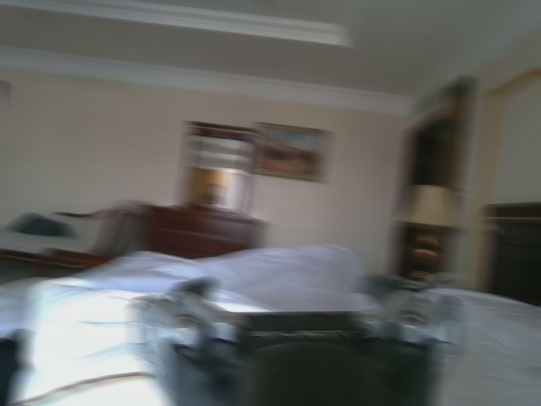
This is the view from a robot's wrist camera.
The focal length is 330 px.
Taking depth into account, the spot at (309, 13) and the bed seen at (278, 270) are 2.5 m apart.
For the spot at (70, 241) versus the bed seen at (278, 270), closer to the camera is the bed seen at (278, 270).
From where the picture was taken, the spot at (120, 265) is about 1.6 m away.
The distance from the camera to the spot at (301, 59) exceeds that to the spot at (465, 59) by 0.5 m.
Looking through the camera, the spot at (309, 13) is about 2.7 m away.
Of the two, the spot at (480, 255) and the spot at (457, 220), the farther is the spot at (457, 220).
